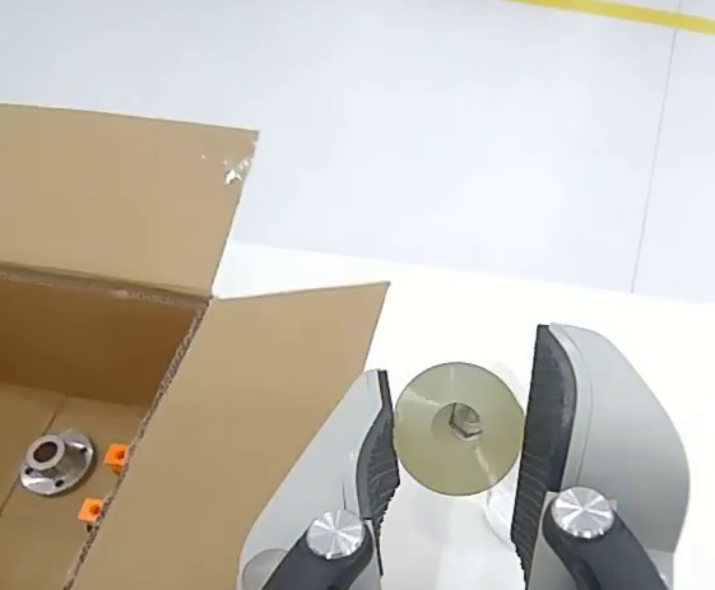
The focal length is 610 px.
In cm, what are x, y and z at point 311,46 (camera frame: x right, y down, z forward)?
(-14.6, -72.9, 198.4)

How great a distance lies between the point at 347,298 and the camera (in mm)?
343

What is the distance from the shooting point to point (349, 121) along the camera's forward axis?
68.87 inches

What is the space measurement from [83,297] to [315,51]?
1.699 metres

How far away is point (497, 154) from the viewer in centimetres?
163.4

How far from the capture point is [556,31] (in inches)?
77.63

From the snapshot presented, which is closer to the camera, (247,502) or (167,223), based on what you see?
(247,502)

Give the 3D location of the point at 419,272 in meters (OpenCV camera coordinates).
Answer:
(0.056, -0.010, 0.586)

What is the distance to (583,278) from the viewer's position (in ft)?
4.445

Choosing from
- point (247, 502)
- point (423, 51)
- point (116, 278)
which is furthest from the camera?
point (423, 51)

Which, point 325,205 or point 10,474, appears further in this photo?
point 325,205

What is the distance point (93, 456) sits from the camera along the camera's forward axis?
19.98 inches

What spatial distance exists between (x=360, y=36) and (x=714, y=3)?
1.241 m

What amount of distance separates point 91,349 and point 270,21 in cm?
184.0

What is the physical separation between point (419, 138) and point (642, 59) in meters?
0.795

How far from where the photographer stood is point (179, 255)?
0.402 m

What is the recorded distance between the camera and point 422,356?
1.730ft

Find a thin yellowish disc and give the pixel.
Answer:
(459,430)
